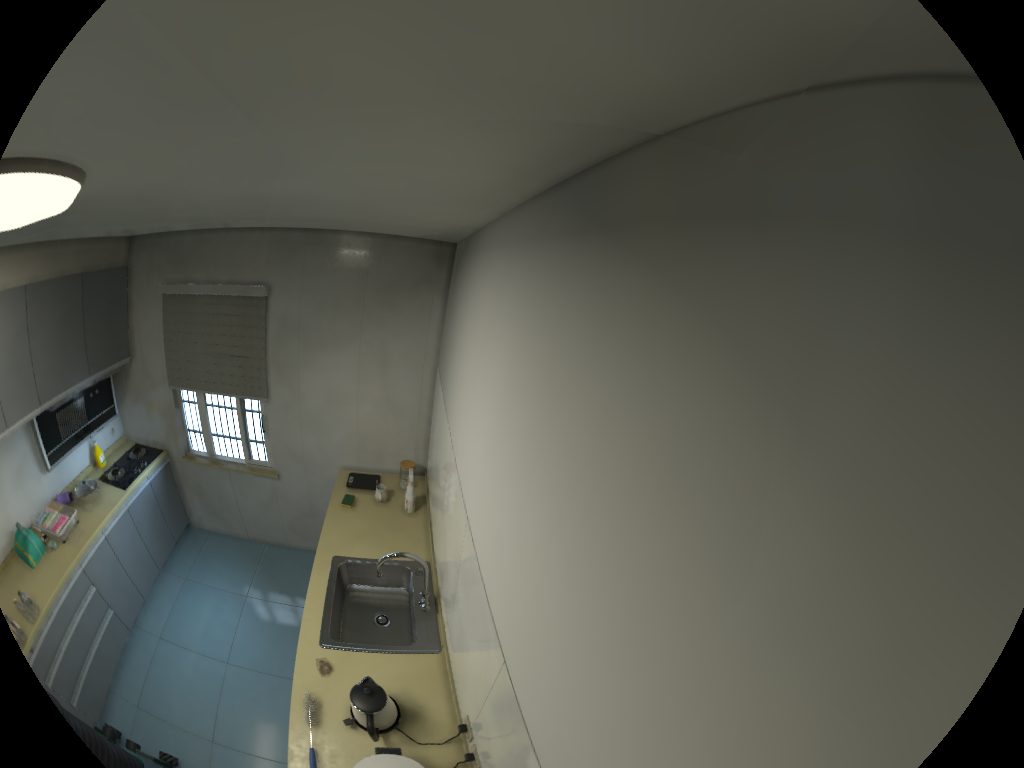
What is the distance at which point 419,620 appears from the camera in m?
1.167

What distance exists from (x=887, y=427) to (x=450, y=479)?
45.55 inches

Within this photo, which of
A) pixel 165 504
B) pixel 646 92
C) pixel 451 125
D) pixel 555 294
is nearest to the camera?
pixel 646 92

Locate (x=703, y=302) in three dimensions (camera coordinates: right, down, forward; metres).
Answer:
(0.121, -0.051, 0.184)

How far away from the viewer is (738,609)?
0.407ft

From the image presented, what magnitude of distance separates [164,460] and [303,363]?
1630 millimetres

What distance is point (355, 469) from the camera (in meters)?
2.105

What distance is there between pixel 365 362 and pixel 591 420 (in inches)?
73.11

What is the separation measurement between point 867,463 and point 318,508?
2757 mm

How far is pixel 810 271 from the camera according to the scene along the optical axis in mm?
111

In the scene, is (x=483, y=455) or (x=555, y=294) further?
(x=483, y=455)

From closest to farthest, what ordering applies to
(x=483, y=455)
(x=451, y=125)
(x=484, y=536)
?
(x=451, y=125) < (x=484, y=536) < (x=483, y=455)

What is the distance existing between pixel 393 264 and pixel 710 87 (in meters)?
1.869

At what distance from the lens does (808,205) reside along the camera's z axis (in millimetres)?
105

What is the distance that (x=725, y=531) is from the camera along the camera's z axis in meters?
0.149

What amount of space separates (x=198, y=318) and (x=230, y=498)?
4.656 ft

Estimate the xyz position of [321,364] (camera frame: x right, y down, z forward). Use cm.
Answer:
(-115.6, -11.8, 181.9)

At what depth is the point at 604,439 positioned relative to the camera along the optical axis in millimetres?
282

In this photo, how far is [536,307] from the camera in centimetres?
47.5

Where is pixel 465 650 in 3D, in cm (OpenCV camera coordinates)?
(-13.0, 74.6, 73.1)

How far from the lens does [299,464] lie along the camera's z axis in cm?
198.3

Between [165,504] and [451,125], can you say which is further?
[165,504]
